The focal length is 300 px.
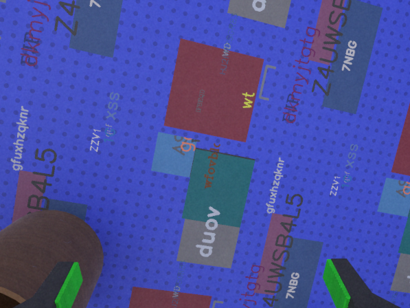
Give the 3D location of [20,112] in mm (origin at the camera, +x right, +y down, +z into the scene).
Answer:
(-150, -34, 243)

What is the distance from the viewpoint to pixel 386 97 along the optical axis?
0.281m

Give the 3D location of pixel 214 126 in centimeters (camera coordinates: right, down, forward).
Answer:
(0.9, -2.5, 26.4)

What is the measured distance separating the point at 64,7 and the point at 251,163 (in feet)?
0.663

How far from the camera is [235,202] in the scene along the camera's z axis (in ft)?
0.902

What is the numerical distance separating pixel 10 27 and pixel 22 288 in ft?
0.644

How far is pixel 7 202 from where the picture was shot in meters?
0.250

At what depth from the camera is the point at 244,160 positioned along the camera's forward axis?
27.1 centimetres

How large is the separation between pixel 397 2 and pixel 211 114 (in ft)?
0.652

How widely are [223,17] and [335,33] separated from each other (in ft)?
0.340

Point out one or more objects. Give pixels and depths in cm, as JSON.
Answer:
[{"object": "mug", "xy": [36, 256], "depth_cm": 18.2}]

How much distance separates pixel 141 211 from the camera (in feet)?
0.869

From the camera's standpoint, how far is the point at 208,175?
0.882 feet

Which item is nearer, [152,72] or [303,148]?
[152,72]

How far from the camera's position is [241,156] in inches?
10.65

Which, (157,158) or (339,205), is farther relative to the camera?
(339,205)

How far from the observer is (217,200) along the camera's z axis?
27.3 centimetres
